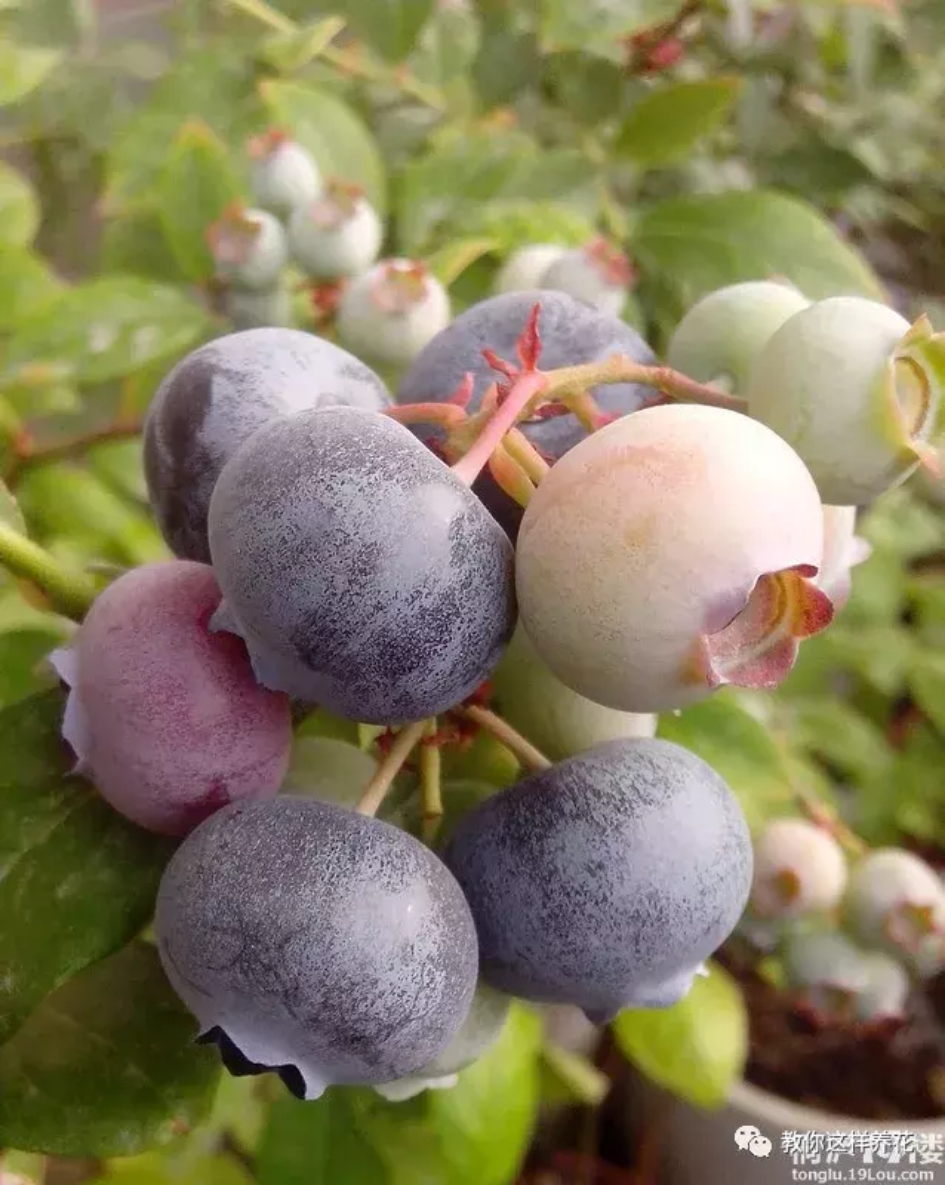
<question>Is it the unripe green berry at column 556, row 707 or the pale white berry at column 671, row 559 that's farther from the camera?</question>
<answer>The unripe green berry</answer>
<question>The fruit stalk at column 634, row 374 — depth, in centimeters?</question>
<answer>9.2 cm</answer>
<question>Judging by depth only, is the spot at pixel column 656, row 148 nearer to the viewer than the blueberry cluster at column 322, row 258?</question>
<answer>No</answer>
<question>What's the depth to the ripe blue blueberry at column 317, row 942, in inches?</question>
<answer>3.3 in</answer>
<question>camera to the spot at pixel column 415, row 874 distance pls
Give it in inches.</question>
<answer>3.4 in</answer>
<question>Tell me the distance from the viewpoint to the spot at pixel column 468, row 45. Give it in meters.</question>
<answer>0.190 m</answer>
